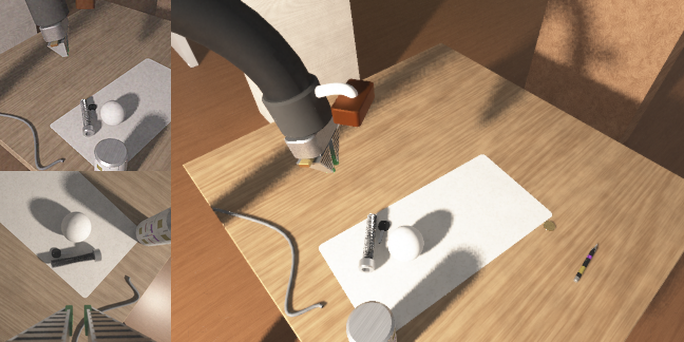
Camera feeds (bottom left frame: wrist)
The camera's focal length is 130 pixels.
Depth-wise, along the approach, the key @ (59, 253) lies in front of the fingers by 9 inches.
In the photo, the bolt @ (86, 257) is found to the right of the gripper.
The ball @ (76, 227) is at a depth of 11 inches.
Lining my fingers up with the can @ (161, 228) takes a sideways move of 6 inches right.
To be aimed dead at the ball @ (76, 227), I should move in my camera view up.
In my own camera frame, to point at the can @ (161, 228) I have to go up.
